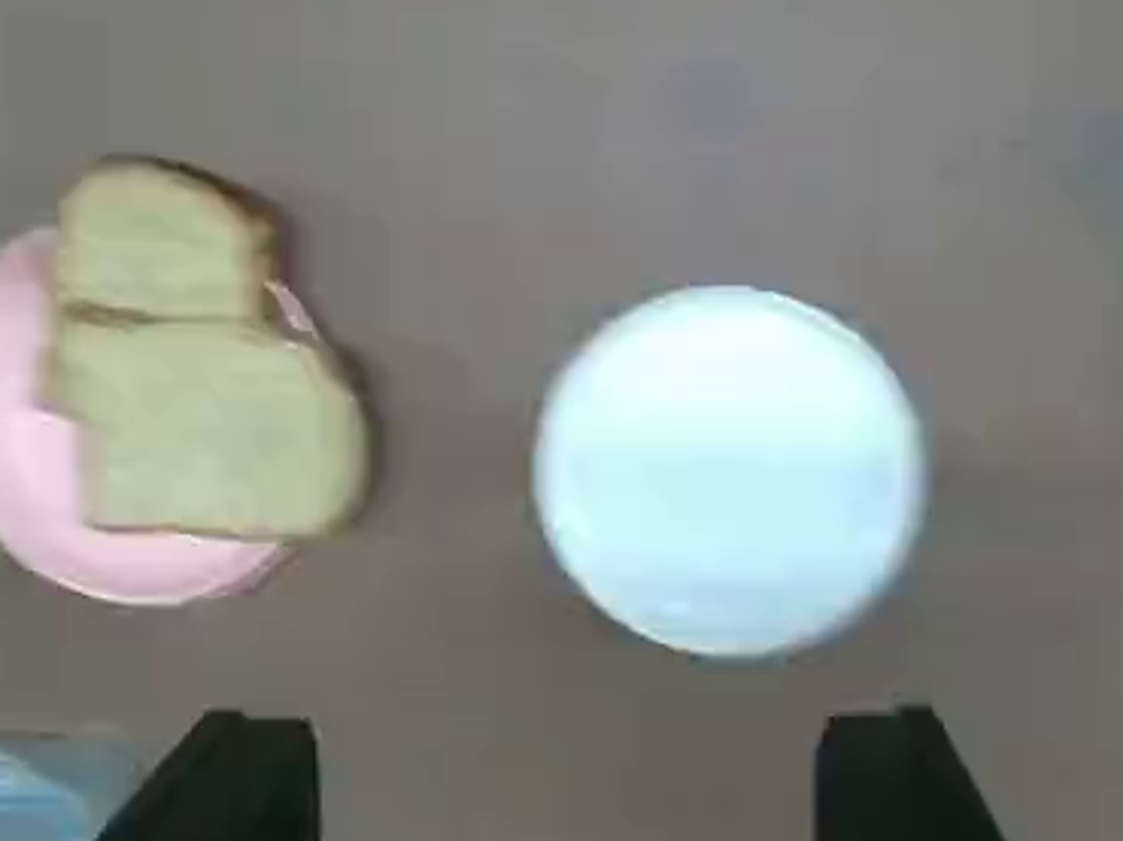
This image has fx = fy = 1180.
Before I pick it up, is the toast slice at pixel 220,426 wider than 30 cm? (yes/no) No
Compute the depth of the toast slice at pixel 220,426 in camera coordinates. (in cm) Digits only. 56.4
